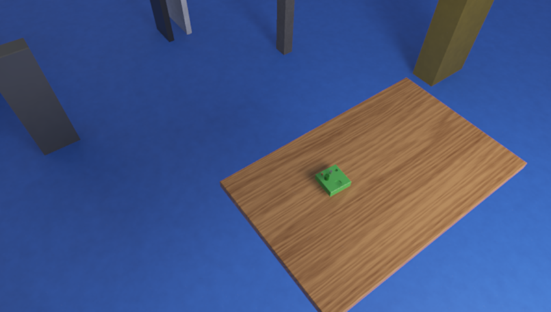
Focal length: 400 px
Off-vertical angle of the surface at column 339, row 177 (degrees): 89
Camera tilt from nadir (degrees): 39
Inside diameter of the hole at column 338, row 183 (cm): 2.0
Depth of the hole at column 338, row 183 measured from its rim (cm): 0.4
